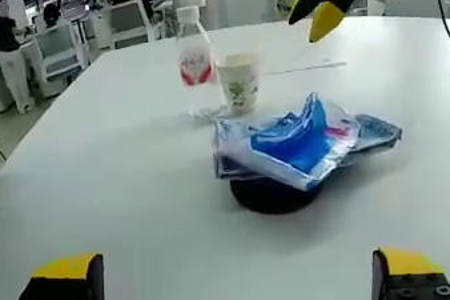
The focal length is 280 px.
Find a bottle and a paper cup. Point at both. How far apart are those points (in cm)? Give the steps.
Bottle: pixel (197, 74), depth ≈ 39.8 cm
Paper cup: pixel (238, 68), depth ≈ 40.6 cm
Difference across the image ≈ 6.0 cm
Depth difference = 40.6 - 39.8 = 0.8 cm
Distance = √(difference across the image² + depth difference²) = √(6.0² + 0.8²) = 6.1 cm
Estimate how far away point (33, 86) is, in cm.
294.7
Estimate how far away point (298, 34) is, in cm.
89.1
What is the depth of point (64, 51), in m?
2.435
